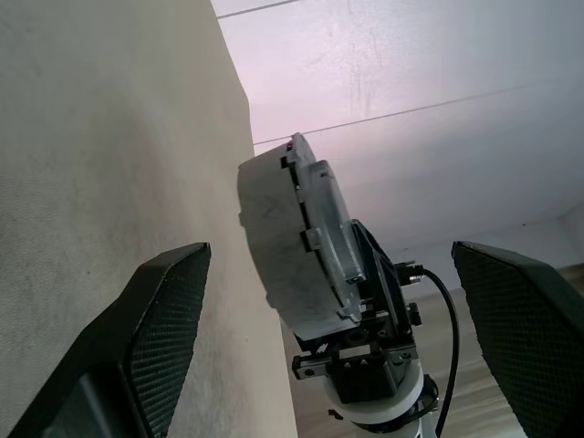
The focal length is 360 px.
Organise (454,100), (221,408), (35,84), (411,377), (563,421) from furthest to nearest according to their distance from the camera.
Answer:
1. (454,100)
2. (221,408)
3. (411,377)
4. (35,84)
5. (563,421)

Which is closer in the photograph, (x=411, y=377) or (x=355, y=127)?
(x=411, y=377)

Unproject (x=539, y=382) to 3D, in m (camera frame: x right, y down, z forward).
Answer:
(0.048, 0.031, 0.069)

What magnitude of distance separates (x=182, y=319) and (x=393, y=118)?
35.68 inches

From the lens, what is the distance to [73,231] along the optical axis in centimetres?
15.8

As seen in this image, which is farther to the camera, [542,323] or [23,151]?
[23,151]

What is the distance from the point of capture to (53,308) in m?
0.14

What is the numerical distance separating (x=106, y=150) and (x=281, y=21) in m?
0.55

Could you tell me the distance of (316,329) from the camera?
0.15 meters

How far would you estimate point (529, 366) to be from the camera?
71mm

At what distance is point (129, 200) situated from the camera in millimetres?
216

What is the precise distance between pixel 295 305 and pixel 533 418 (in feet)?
0.26

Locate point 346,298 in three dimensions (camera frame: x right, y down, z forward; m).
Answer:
(0.020, 0.028, 0.135)

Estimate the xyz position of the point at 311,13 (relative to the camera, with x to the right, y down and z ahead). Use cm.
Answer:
(3.2, -37.7, 63.4)

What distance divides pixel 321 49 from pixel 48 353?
712 mm

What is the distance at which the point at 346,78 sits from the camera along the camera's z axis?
0.78m

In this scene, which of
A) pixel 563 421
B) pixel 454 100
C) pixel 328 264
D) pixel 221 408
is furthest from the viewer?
pixel 454 100

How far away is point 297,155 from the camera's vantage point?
0.13 metres

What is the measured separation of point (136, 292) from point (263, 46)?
0.70 metres

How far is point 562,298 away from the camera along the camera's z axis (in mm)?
66

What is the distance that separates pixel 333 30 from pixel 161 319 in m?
0.72

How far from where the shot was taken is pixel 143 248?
21.9cm

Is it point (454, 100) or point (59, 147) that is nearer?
point (59, 147)
